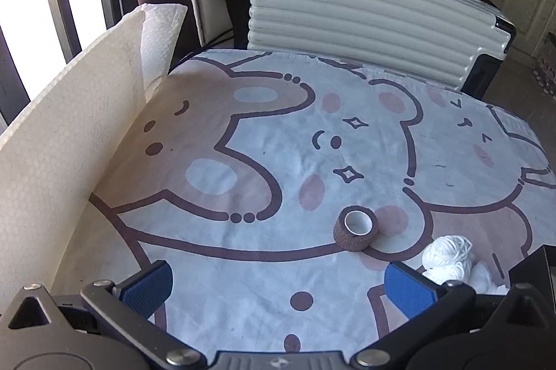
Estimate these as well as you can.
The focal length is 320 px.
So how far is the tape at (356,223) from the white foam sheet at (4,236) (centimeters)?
Close to 35.1 cm.
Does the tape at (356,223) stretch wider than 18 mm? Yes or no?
Yes.
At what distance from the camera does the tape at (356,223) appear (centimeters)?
The camera is 33.4 cm from the tape at (356,223).
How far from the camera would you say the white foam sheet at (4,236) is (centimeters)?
Roughly 20.4 cm from the viewpoint.
